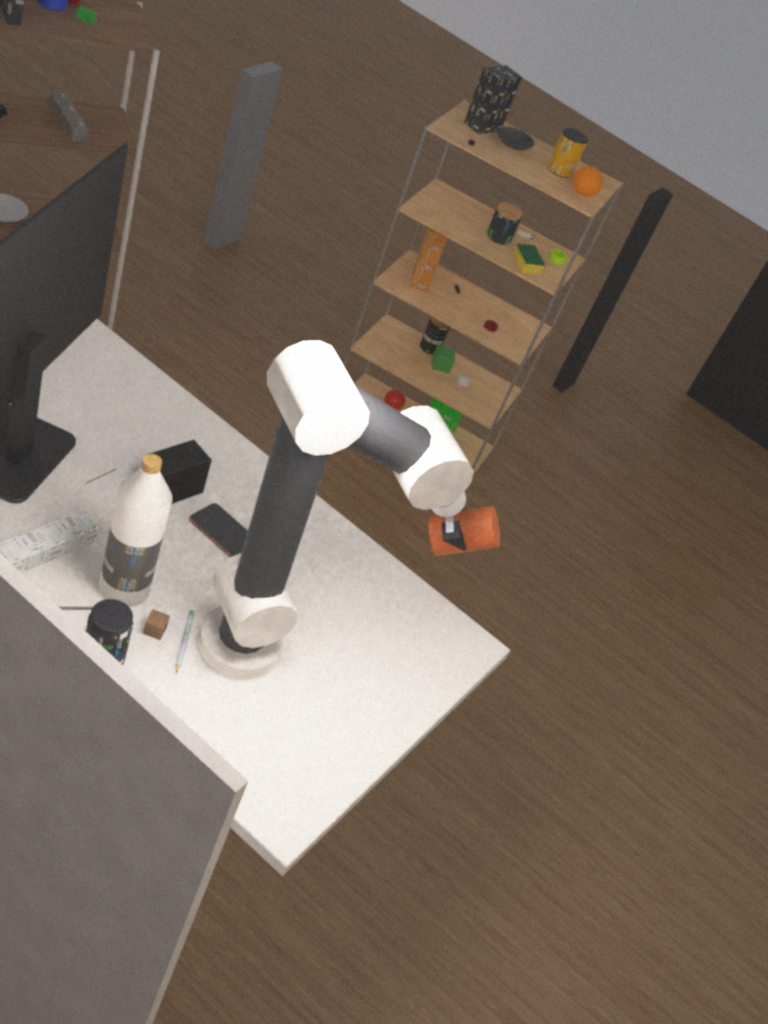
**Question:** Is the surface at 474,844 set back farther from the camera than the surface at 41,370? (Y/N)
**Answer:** Y.

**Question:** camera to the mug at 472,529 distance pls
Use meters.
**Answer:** 2.03 m.

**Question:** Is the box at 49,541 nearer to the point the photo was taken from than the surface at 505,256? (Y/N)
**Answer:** Y.

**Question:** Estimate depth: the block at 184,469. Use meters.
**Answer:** 2.19 m.

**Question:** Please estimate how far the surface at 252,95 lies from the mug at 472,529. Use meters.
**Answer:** 2.40 m.

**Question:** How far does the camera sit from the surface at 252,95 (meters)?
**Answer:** 3.90 m.

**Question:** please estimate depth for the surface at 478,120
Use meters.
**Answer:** 3.22 m.

